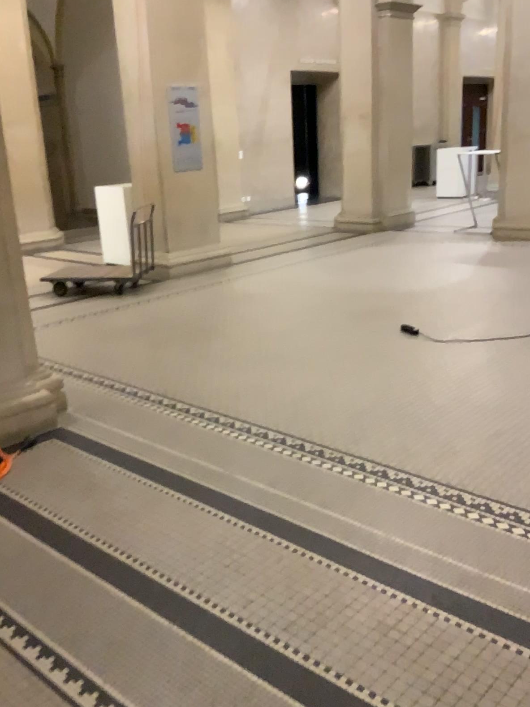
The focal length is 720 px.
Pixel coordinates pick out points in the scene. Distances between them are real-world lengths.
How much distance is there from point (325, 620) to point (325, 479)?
1.00m

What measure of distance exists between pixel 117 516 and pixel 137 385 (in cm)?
164

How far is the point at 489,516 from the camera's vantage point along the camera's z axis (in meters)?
2.93

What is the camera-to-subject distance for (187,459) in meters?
3.60

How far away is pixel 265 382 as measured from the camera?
4581 mm

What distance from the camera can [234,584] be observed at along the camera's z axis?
257 centimetres

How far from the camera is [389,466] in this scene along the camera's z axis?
3.41 m

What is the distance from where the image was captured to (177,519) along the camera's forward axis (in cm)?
303

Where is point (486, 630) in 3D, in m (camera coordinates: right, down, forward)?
(0.69, 0.87, 2.27)

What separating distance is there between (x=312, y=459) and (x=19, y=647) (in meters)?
1.63

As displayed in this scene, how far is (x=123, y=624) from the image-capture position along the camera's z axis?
7.83ft

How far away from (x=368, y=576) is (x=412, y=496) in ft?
2.08

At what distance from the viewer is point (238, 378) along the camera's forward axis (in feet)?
15.3

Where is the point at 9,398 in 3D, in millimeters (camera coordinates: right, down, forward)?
(-1383, 246, 3909)

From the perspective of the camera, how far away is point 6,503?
10.7ft

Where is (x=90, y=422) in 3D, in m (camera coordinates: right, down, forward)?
(-1.00, 0.39, 4.11)
